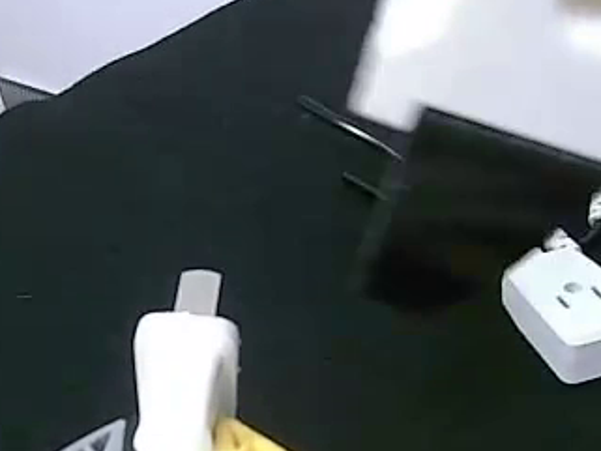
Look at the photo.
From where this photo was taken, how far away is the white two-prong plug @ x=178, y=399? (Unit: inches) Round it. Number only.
4
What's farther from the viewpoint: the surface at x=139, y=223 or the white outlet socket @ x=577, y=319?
surface at x=139, y=223
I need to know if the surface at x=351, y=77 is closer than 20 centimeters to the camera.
no
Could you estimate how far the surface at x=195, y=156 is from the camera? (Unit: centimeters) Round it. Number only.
46
